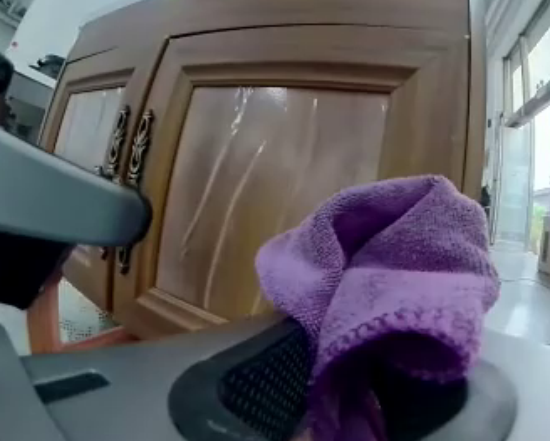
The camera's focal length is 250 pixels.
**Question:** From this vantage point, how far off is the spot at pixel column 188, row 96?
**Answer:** 210 mm

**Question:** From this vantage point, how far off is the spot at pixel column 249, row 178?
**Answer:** 184 mm

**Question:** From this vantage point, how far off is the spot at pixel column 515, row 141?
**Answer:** 2957 mm

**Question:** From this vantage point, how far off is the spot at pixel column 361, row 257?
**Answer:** 94 mm

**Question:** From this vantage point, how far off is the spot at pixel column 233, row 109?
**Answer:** 191 mm

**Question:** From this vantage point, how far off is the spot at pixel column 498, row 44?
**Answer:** 3123 mm

